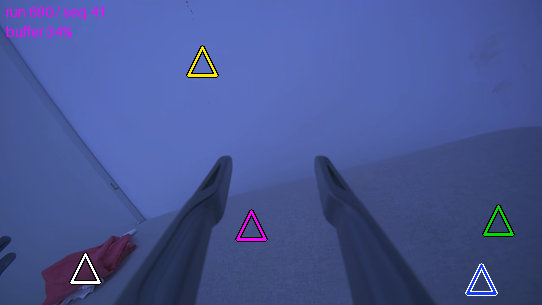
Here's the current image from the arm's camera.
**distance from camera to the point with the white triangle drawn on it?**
418 mm

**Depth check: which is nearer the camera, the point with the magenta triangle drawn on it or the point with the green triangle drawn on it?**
The point with the green triangle drawn on it

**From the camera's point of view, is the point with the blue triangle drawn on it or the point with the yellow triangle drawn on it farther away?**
The point with the yellow triangle drawn on it

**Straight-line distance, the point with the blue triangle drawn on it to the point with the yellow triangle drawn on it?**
704 mm

